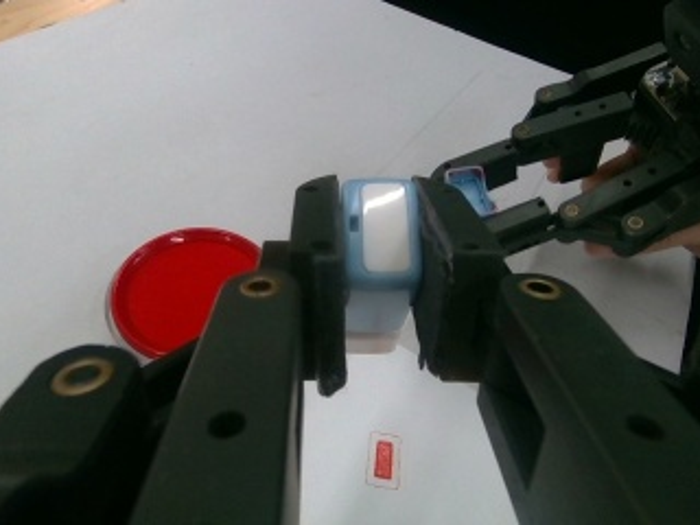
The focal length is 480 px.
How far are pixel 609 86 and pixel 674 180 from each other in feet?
0.173

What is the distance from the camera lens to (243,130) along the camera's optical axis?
32.2 cm

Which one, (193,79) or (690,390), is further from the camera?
(193,79)

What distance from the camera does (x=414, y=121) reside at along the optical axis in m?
0.360

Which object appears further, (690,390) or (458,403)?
(458,403)

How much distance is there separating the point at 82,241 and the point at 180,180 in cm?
6.7

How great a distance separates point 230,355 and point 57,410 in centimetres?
2.1

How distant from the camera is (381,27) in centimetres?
45.5

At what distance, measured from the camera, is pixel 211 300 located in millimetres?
219

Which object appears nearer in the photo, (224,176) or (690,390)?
(690,390)

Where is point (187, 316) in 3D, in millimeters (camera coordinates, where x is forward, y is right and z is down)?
(212, -73, 24)

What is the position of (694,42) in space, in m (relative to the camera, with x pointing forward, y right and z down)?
(0.164, 0.118, -0.076)

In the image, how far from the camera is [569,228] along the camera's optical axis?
0.188m

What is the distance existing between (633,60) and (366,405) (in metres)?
0.189

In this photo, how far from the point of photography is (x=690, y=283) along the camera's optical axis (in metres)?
0.293

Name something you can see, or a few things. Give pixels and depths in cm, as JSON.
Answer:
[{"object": "small box", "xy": [379, 248], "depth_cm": 10.0}]

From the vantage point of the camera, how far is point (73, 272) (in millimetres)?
232

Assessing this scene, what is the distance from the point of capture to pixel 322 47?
0.413 meters
